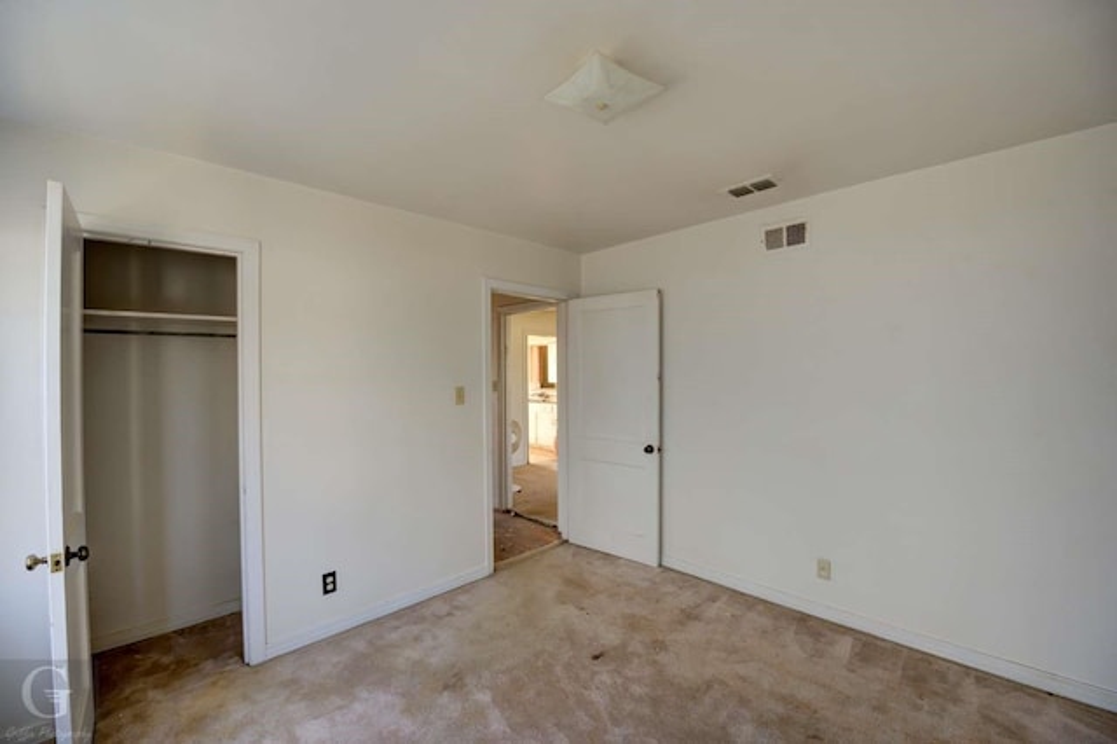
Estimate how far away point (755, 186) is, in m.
2.71
